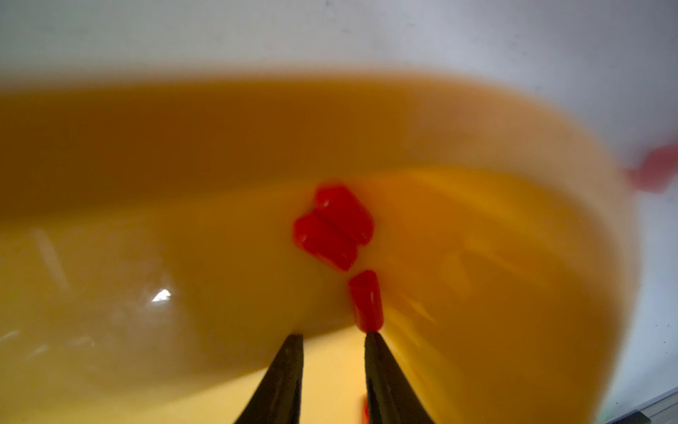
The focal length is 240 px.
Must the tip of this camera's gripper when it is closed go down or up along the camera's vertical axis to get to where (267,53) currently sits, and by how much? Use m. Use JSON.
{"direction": "up", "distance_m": 0.091}

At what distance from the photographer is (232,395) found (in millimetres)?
95

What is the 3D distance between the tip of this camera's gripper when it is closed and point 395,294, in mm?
32

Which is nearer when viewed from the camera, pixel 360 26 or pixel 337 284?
pixel 360 26

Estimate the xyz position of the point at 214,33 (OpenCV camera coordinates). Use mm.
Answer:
(-31, -42, 61)

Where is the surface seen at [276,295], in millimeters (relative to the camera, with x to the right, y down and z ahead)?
(-22, 30, 89)

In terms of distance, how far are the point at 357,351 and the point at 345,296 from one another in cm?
3.0

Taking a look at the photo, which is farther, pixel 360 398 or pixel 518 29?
pixel 360 398

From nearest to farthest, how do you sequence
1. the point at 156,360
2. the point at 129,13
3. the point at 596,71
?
the point at 129,13 < the point at 156,360 < the point at 596,71

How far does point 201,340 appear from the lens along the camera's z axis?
3.31 inches

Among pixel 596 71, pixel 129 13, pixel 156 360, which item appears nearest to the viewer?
pixel 129 13

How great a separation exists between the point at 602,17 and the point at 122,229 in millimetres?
187

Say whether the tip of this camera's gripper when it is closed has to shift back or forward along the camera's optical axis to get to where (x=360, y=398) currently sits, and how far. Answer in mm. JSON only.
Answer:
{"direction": "forward", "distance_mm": 23}

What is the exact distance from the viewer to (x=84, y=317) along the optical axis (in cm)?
7.1

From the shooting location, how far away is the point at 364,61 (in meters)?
0.073

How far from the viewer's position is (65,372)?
0.239 ft

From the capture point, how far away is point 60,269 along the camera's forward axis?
0.216 ft

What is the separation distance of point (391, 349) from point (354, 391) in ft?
0.088

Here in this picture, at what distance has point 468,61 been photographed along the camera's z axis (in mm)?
83

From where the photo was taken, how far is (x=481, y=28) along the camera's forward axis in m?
0.081

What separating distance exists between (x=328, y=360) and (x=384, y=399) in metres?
0.045

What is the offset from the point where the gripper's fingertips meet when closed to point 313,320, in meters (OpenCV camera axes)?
(-0.009, -0.008, 0.001)

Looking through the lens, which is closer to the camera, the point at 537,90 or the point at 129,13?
the point at 129,13

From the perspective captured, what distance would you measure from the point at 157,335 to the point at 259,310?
0.107ft

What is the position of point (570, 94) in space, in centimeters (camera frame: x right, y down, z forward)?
(10.1, -4.6, 10.2)

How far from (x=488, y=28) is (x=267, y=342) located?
13.4 centimetres

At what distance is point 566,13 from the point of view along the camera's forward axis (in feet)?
0.292
